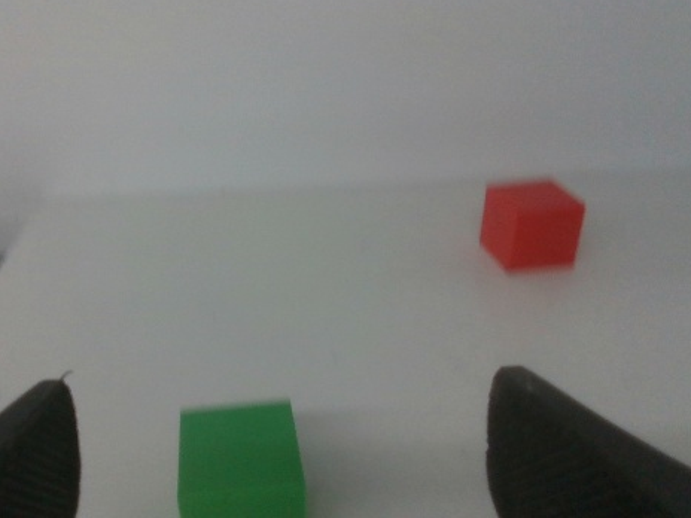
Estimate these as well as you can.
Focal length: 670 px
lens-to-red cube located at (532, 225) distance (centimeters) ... 46.7
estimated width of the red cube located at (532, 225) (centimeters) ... 6.9
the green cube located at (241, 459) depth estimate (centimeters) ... 27.0
